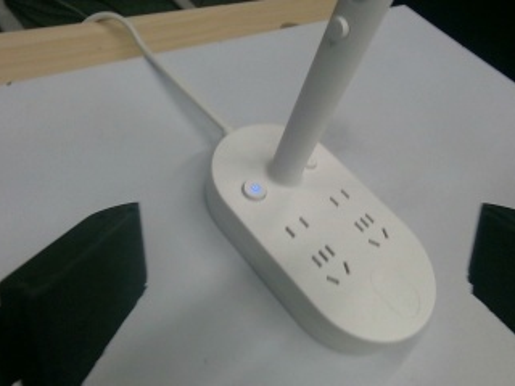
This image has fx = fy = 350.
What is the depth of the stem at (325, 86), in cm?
17.9
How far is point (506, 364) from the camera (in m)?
0.239
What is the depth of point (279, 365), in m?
0.198
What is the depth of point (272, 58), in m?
0.381
